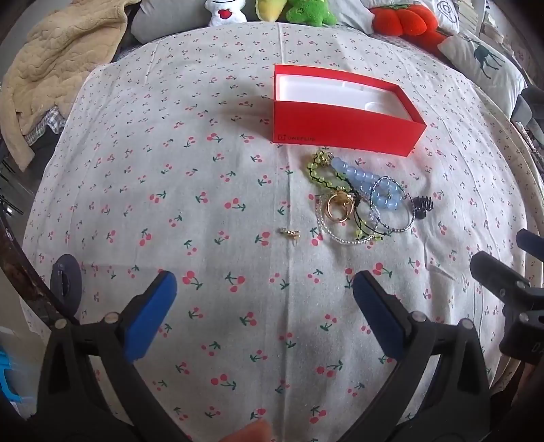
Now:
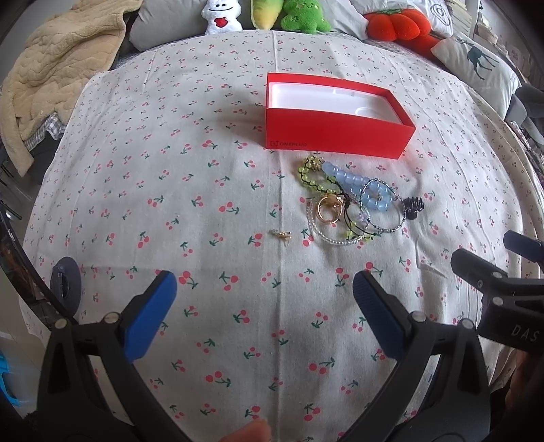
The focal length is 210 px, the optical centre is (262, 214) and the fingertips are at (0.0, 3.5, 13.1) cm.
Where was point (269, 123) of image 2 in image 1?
[277, 116]
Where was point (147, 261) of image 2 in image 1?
[149, 259]
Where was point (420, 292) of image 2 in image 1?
[428, 294]
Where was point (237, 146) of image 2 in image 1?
[243, 139]
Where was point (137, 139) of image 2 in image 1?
[139, 132]
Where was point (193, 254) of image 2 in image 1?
[197, 252]
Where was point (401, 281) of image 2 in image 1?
[410, 283]
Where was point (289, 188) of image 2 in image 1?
[298, 184]
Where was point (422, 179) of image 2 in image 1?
[431, 178]
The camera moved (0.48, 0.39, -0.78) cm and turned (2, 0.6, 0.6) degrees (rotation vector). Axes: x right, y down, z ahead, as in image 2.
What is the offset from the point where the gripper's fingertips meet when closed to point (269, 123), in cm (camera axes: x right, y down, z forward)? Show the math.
In image 1: (277, 116)
Lens distortion: small
Without the rotation = (277, 116) rotated by (-2, -0.6, -0.6) degrees = (274, 125)
Parallax in x = 274 - 269 = 5 px, too small to triangulate
Depth ≈ 20.3 cm
Right of the camera ≈ 0.7 cm
Down from the camera ≈ -9.4 cm
Offset = (right, down, depth) - fingertips = (0.7, -9.4, 20.3) - (0.0, 3.5, 13.1) = (0.7, -12.9, 7.2) cm
Between the fingers? no
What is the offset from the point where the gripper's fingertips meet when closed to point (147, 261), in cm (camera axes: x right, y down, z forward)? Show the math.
In image 1: (149, 259)
Lens distortion: too large to triangulate
Depth ≈ 17.0 cm
Right of the camera ≈ -10.8 cm
Down from the camera ≈ 4.4 cm
Offset = (right, down, depth) - fingertips = (-10.8, 4.4, 17.0) - (0.0, 3.5, 13.1) = (-10.8, 0.9, 3.9) cm
Between the fingers? no
